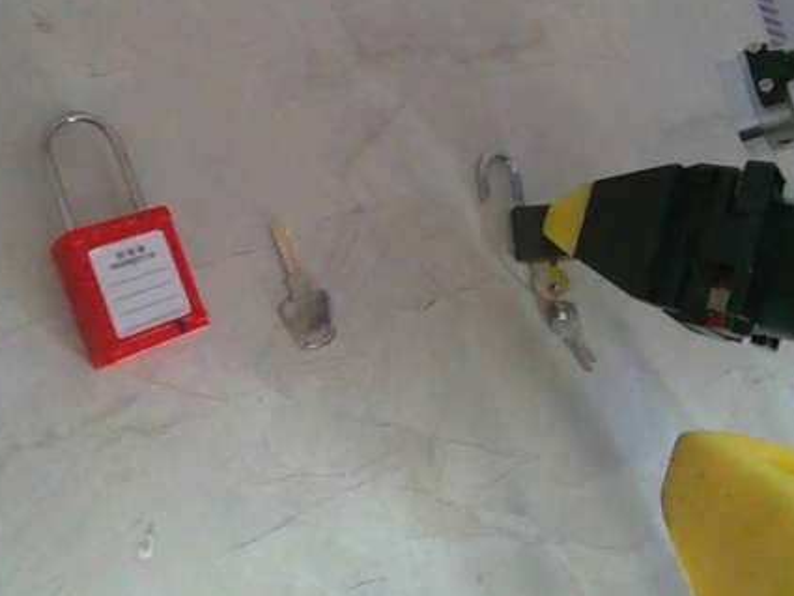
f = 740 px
In image coordinates where x increases rightward, what sign, positive or negative, does the horizontal displacement from the red padlock near (129,290) to the loose key near (301,290) have?
1: negative
2: positive
2

Listing them left to right as the camera sees them, which should I name first, the red padlock near (129,290) or the loose key near (301,290)?
1: the loose key
2: the red padlock
2

